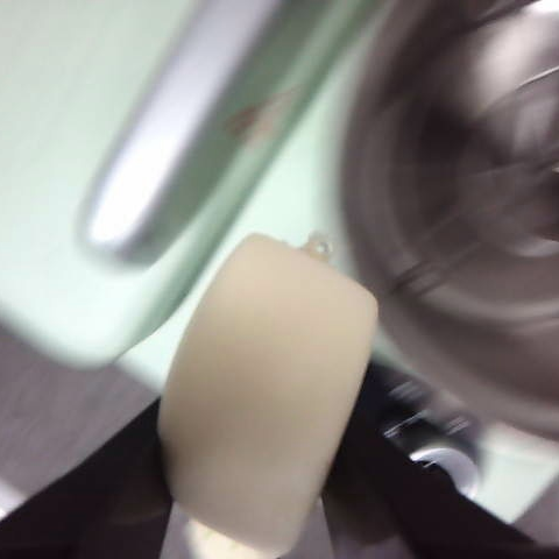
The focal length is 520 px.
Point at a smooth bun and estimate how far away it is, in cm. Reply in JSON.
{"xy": [264, 420], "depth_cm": 8.4}
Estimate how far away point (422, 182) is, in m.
0.197
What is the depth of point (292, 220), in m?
0.225
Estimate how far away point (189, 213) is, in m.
0.196
